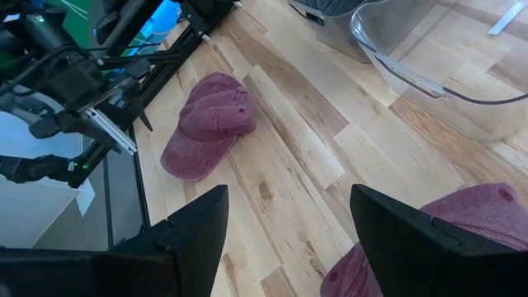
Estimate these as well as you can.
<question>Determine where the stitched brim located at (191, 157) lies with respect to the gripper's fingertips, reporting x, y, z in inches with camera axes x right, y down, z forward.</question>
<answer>(-5.7, -0.2, 13.8)</answer>
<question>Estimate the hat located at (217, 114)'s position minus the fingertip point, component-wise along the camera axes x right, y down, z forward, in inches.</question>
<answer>(-3.6, -2.9, 12.2)</answer>
